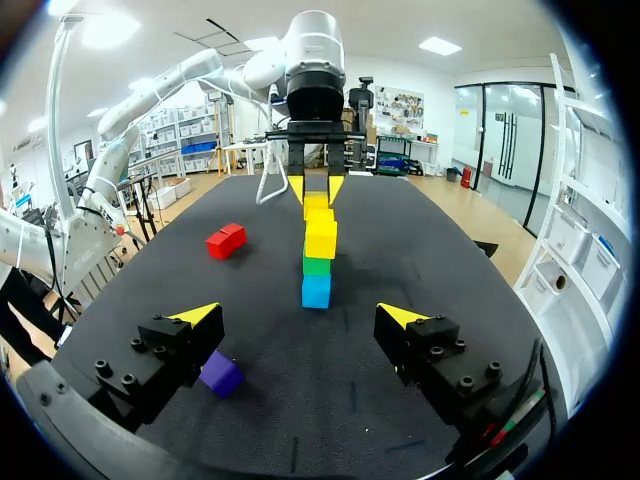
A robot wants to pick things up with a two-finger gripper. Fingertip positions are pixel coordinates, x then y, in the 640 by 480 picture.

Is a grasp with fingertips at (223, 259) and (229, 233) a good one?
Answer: Yes

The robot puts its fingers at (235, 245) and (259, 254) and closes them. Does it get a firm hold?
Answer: No

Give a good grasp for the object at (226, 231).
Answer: [[208, 258], [247, 234]]

